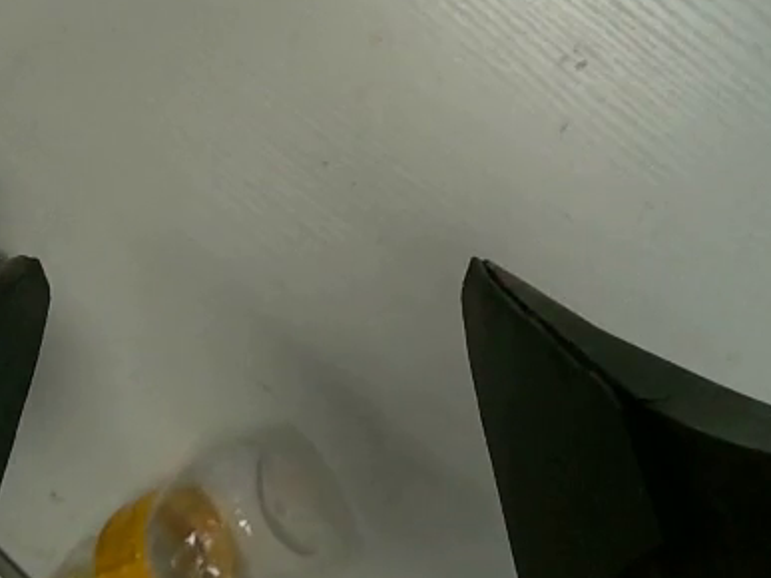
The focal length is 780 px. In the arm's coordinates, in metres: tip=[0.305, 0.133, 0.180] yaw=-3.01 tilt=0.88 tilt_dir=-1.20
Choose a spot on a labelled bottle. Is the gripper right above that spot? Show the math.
Labelled bottle: at (250, 531)
Spot straight below the gripper: (387, 214)
Offset right in the image ≈ -0.042 m
Offset up in the image ≈ -0.114 m
Image right, in the arm's axes = (cos(yaw), sin(yaw)) = (cos(-3.01), sin(-3.01)) = (-0.991, -0.131)
Image up, in the arm's axes = (-sin(yaw), cos(yaw)) = (0.131, -0.991)
Move = offset right × image right + offset up × image up = -0.042 × (-0.991, -0.131) + (-0.114) × (0.131, -0.991) = (0.027, 0.118) m
Goal = tip + move = (0.305, 0.133) + (0.027, 0.118) = (0.332, 0.251) m
Length of the move = √(0.027² + 0.118²) = 0.121 m
Lined up (within 0.02 m)? 0.121 ≥ 0.02, so no
